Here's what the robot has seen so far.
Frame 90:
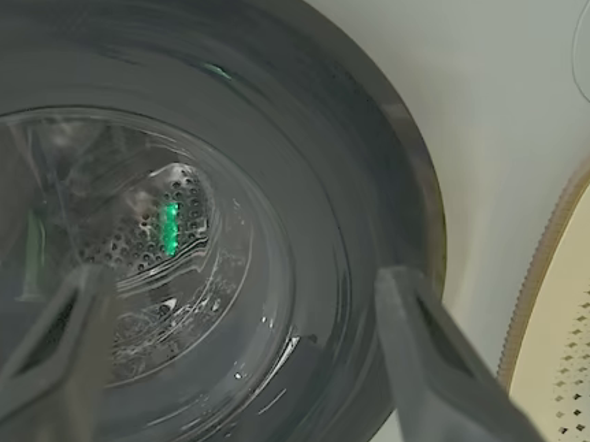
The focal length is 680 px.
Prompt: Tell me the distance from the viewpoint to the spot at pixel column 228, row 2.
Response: Approximately 33.7 cm

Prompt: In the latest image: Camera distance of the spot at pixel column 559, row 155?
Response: Approximately 50.2 cm

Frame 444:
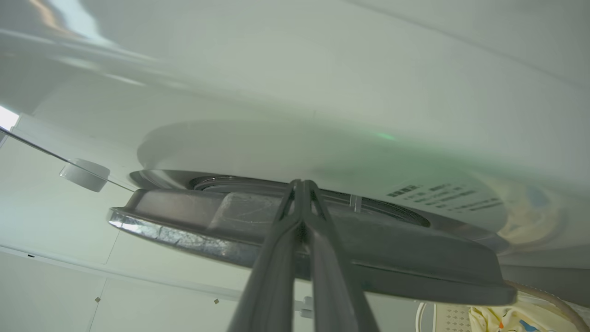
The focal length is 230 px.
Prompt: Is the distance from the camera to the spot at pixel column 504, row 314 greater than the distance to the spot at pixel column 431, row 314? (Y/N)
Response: N

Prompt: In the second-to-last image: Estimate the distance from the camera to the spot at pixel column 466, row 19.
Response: Approximately 43.4 cm

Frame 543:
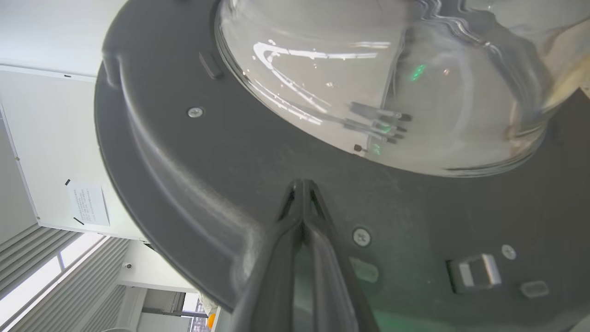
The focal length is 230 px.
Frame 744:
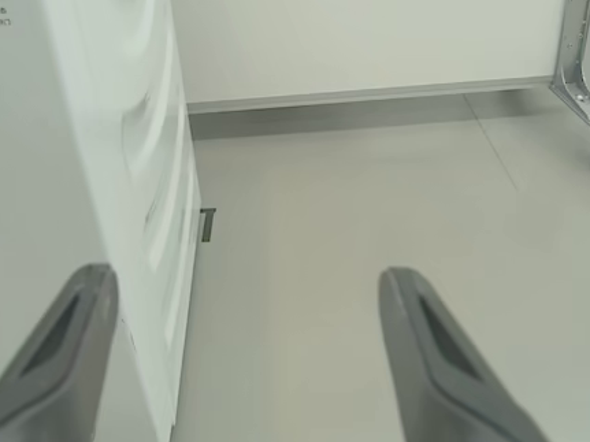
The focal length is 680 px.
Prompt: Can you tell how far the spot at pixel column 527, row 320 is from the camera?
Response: Approximately 77.7 cm

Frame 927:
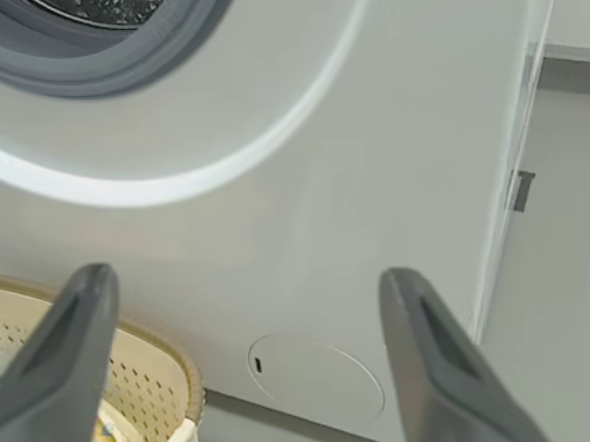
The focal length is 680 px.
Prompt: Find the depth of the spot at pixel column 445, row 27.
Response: Approximately 32.8 cm

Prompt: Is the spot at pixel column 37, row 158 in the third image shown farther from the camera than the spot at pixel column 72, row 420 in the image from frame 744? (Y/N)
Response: Y

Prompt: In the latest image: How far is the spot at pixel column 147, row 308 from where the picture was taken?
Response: Approximately 53.7 cm

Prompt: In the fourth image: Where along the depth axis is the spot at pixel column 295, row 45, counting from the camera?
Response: Approximately 105.5 cm

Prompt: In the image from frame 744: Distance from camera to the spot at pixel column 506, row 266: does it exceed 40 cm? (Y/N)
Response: Y

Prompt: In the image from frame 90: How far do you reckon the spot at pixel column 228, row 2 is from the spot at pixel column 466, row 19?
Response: Approximately 16.8 cm

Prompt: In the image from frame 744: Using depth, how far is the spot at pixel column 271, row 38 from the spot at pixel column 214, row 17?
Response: Approximately 9.2 cm

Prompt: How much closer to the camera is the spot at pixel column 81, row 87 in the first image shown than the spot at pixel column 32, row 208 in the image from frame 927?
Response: 15.0 cm

